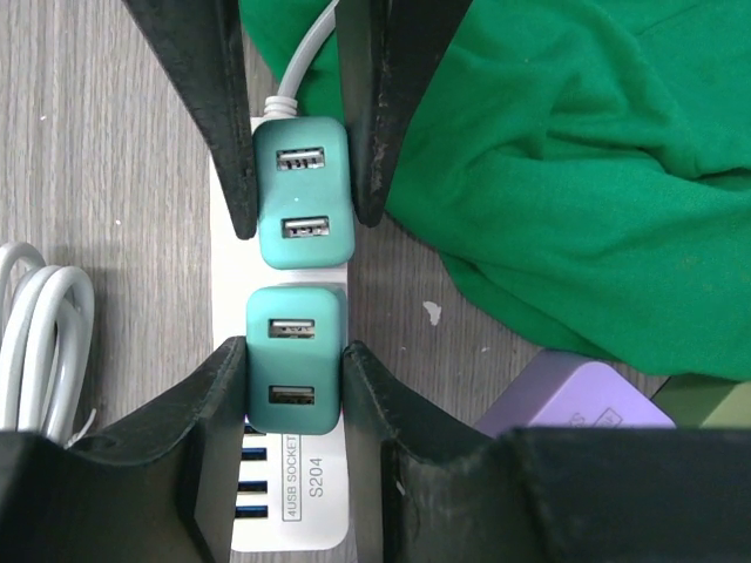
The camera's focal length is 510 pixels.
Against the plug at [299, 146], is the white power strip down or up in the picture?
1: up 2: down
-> 2: down
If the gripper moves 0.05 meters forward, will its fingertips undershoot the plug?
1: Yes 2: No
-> 2: No
